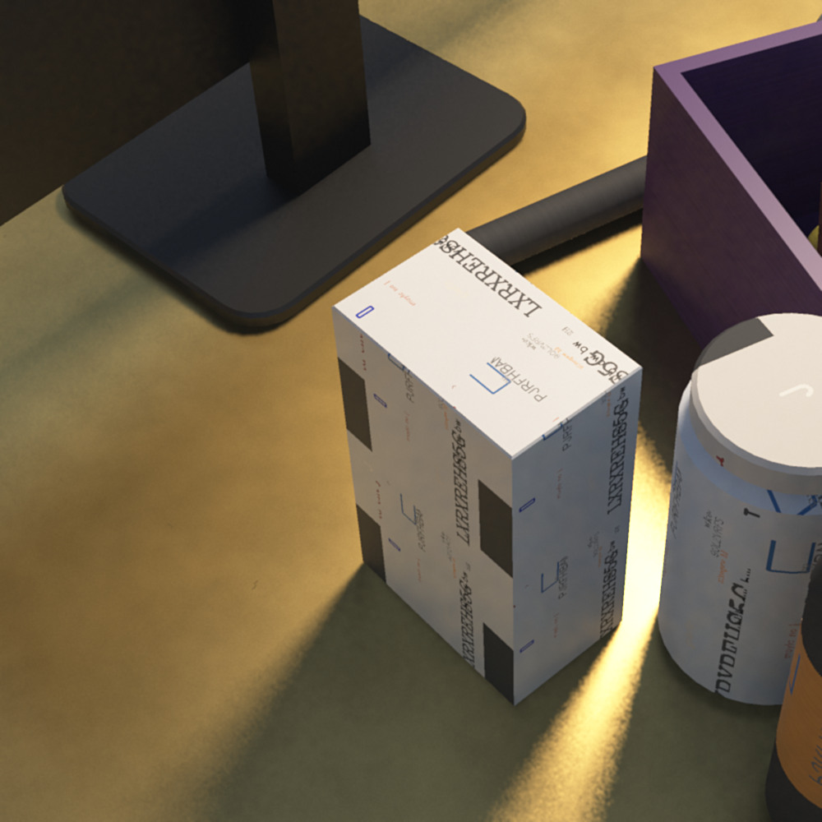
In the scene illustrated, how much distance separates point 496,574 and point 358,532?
5.30 inches

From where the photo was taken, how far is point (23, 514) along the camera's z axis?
773 millimetres

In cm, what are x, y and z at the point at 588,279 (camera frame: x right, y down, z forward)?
(9.0, -6.7, 85.3)

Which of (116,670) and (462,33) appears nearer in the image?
(116,670)

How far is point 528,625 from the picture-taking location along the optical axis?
25.88 inches

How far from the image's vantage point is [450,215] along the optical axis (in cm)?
89.0

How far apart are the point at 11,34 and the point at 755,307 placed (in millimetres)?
345

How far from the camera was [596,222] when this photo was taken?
86.2cm

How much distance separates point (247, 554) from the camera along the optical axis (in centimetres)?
75.1

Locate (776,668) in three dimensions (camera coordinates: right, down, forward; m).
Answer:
(0.144, 0.101, 0.660)

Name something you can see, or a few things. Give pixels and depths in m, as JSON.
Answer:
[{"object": "monitor", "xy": [211, 154], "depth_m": 0.917}]

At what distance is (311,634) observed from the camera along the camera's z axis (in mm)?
722

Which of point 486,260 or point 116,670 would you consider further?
point 116,670

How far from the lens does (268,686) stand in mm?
706

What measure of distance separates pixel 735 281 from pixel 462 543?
0.655 ft

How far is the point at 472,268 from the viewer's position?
0.632m

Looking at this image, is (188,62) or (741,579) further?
(188,62)

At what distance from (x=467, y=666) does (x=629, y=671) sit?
0.068 meters
